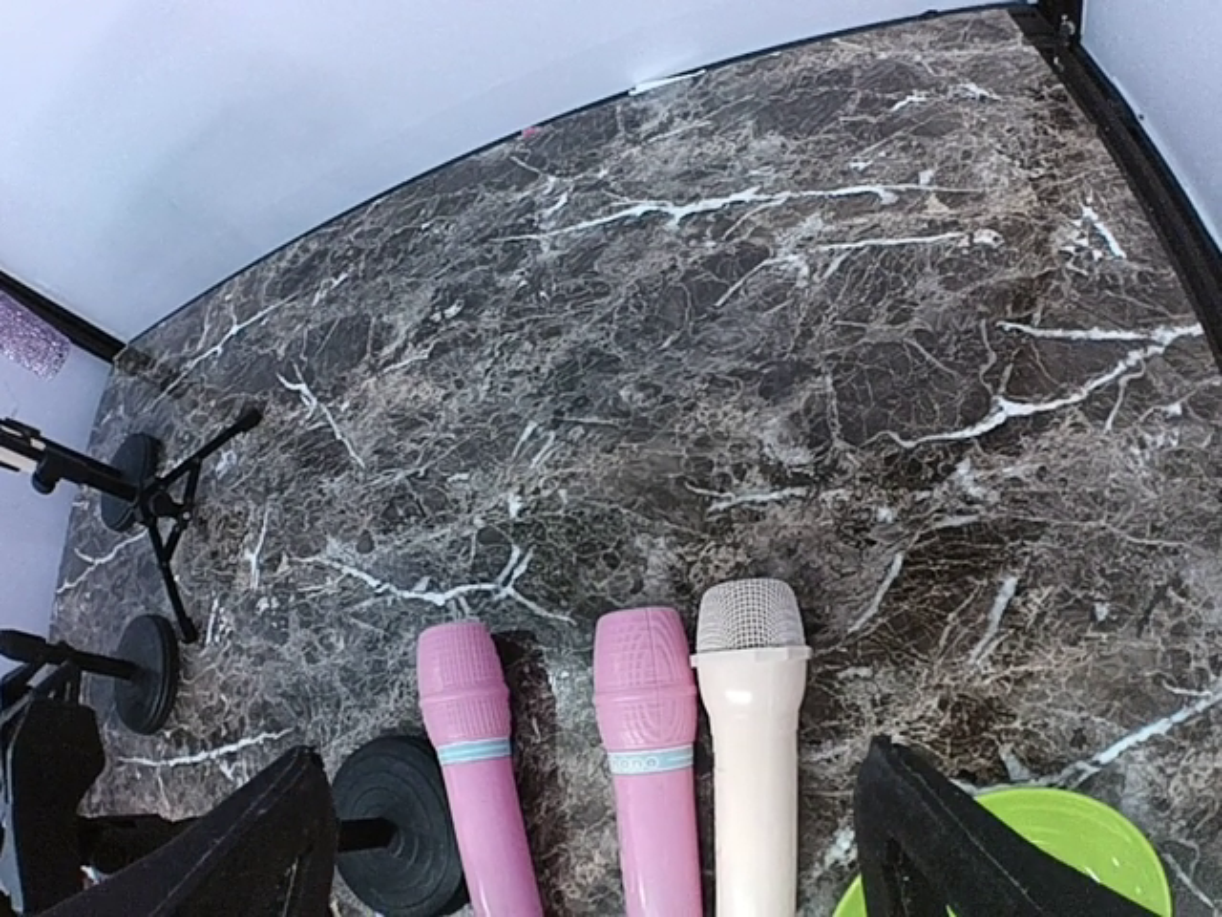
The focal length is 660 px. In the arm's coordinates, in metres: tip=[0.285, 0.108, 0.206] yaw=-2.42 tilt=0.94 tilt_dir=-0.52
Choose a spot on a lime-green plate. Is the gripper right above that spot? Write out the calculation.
Lime-green plate: at (1083, 831)
Going straight down, the gripper lands at: (766, 752)
Error right in the image ≈ 0.129 m
Error up in the image ≈ -0.052 m
Image right, in the arm's axes = (cos(yaw), sin(yaw)) = (cos(-2.42), sin(-2.42)) = (-0.751, -0.661)
Image up, in the arm's axes = (-sin(yaw), cos(yaw)) = (0.661, -0.751)
Move = error right × image right + error up × image up = 0.129 × (-0.751, -0.661) + (-0.052) × (0.661, -0.751) = (-0.131, -0.046) m
New position = tip + move = (0.285, 0.108) + (-0.131, -0.046) = (0.154, 0.062) m
Length of the move = √((-0.131)² + (-0.046)²) = 0.139 m
Lined up (within 0.02 m)? 0.139 ≥ 0.02, so no
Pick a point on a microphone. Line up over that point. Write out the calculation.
Microphone: at (642, 669)
Going straight down, the gripper lands at: (766, 752)
Error right in the image ≈ -0.048 m
Error up in the image ≈ 0.036 m
Image right, in the arm's axes = (cos(yaw), sin(yaw)) = (cos(-2.42), sin(-2.42)) = (-0.751, -0.661)
Image up, in the arm's axes = (-sin(yaw), cos(yaw)) = (0.661, -0.751)
Move = error right × image right + error up × image up = -0.048 × (-0.751, -0.661) + 0.036 × (0.661, -0.751) = (0.060, 0.005) m
New position = tip + move = (0.285, 0.108) + (0.060, 0.005) = (0.345, 0.113) m
Length of the move = √(0.060² + 0.005²) = 0.060 m
Already lined up (within 0.02 m)? 0.060 ≥ 0.02, so no
